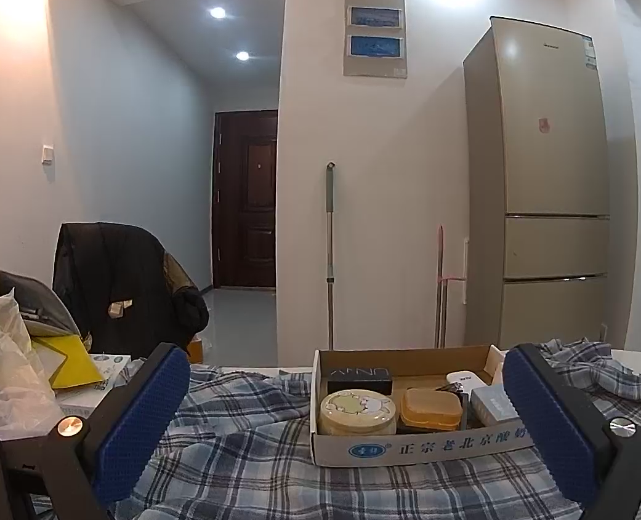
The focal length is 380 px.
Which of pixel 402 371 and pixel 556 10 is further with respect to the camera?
pixel 556 10

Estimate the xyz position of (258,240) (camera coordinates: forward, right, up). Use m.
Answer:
(4.494, -0.745, 0.223)

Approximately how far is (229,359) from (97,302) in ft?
3.930

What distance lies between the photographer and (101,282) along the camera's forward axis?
4.356 feet

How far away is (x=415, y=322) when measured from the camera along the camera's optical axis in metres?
1.826

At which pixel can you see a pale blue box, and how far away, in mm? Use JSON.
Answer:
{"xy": [492, 402], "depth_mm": 332}

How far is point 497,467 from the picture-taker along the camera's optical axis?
278 millimetres

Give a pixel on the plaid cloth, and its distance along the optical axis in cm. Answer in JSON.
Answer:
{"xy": [285, 498], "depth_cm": 26.3}

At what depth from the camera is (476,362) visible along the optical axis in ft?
1.549

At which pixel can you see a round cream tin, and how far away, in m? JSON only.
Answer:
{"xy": [357, 412], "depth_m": 0.318}

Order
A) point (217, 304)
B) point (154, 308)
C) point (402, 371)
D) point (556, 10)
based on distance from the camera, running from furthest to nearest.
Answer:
point (217, 304)
point (556, 10)
point (154, 308)
point (402, 371)

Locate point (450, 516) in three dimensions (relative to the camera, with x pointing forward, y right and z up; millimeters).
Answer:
(228, 94, -199)

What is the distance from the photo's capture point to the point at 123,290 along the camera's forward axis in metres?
1.364

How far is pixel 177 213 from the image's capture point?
11.521ft

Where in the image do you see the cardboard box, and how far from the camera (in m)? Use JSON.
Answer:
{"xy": [409, 442], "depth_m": 0.296}

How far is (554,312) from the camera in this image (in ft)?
4.294

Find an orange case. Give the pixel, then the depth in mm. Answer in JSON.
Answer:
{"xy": [430, 408], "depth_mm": 339}

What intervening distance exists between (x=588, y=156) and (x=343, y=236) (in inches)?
46.40

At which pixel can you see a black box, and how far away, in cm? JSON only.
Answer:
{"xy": [359, 378], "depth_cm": 38.2}

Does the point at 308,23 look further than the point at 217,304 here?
No

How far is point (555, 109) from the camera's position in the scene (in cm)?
120.5

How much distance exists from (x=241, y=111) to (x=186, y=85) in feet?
3.230

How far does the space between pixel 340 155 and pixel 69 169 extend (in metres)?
1.580
